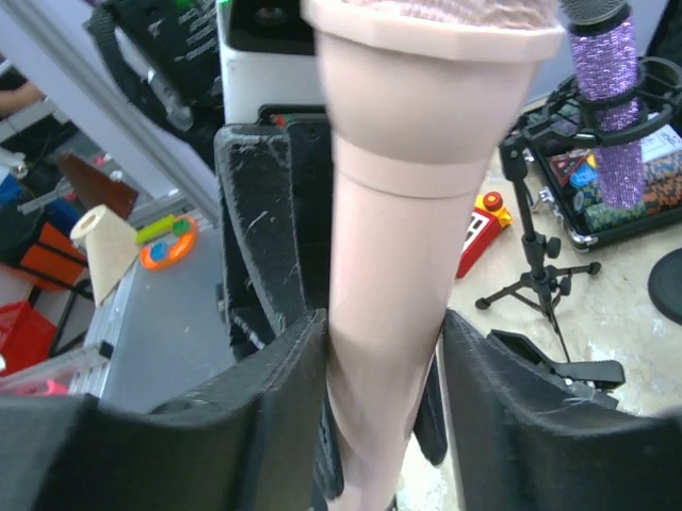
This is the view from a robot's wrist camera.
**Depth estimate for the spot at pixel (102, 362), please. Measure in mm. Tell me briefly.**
Close to 898 mm.

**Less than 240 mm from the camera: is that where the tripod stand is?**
nope

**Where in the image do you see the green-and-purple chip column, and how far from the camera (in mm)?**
I can't find the green-and-purple chip column in this picture.

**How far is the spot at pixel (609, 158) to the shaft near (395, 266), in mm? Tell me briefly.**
341 mm

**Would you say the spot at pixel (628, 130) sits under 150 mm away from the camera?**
nope

